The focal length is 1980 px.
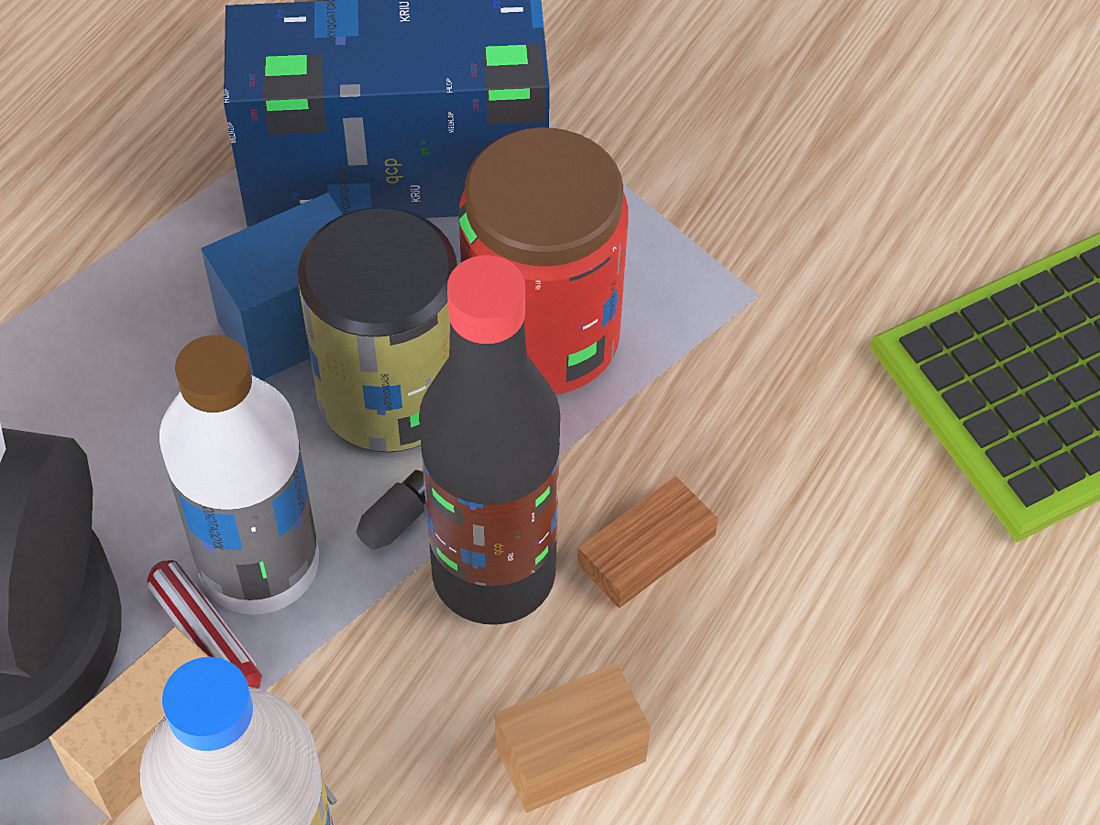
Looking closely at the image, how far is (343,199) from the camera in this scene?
1048 mm

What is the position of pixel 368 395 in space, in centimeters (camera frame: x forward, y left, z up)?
(94.0, 8.6, 0.8)

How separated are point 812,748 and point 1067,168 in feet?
1.250

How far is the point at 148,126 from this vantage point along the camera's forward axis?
110.0cm

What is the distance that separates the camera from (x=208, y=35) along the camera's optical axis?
1.137 meters

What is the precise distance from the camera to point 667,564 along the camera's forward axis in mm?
947

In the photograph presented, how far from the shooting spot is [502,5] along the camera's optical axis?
101.4cm

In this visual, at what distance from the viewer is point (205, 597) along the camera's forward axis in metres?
0.933

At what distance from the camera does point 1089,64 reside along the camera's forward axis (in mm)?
1133

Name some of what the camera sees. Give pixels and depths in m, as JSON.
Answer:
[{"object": "block", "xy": [571, 737], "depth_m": 0.866}, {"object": "bottle", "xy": [230, 754], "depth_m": 0.702}]

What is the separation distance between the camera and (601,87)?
3.672ft

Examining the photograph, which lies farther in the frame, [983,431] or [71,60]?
[71,60]

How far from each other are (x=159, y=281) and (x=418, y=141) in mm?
158

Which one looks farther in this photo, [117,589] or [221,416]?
[117,589]

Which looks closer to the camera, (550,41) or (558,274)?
(558,274)

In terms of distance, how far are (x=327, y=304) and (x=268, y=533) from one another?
0.108 meters

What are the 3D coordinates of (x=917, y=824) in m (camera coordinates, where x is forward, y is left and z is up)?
(0.887, -0.165, -0.185)

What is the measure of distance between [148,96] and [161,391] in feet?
0.655
